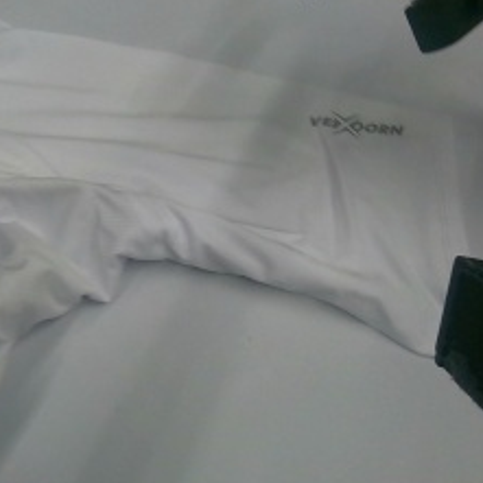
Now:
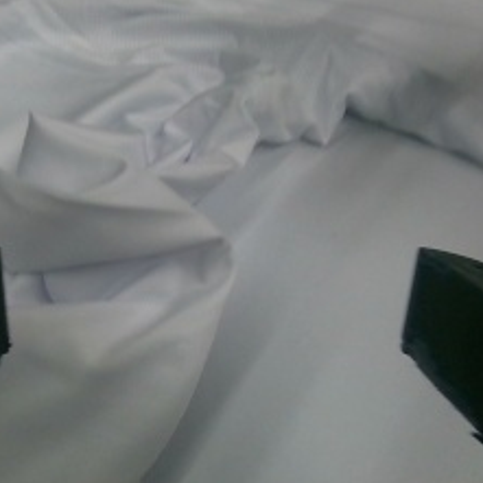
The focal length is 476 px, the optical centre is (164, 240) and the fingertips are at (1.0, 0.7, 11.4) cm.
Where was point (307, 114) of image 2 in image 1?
[83, 280]
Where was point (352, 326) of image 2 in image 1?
out of view
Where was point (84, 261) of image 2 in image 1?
out of view
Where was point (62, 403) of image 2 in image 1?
out of view
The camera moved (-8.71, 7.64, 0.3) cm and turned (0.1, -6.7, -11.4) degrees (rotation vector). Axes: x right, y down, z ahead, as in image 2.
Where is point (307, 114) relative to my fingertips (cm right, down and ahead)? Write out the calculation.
In image 1: (83, 280)
Lens distortion: small
With the camera's turn undone = (83, 280) rotated by (-0.1, 6.7, 11.4) degrees = (133, 269)
Parallax in x = 133 - 307 = -174 px
Pixels from centre = 133 - 164 = -31 px
Depth = (focal length × move right - pixels from centre × move ahead) / parallax = (476 × (-8.71) - (-31) × 0.3) / (-174) = (-4145.96 - (-9.3)) / (-174) = -4136.66 / (-174) = 23.8 cm
Right of the camera = (x - centre x) × depth / focal length = (307 - 164) × 23.8 / 476 = 7.2 cm
Down from the camera = (y - centre y) × depth / focal length = (114 - 240) × 23.8 / 476 = -6.3 cm
From the fingertips = (right, down, depth) - fingertips = (7.2, -6.3, 23.8) - (1.0, 0.7, 11.4) = (6.2, -7.0, 12.4) cm
Between the fingers? no
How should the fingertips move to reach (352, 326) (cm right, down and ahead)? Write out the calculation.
In image 1: out of view, so can't triangulate
Depth ≈ 19.1 cm
Right of the camera = (x - centre x) × depth / focal length = (352 - 164) × 19.1 / 476 = 7.5 cm
Down from the camera = (y - centre y) × depth / focal length = (326 - 240) × 19.1 / 476 = 3.5 cm
From the fingertips = (right, down, depth) - fingertips = (7.5, 3.5, 19.1) - (1.0, 0.7, 11.4) = (6.5, 2.8, 7.7) cm
Between the fingers? no
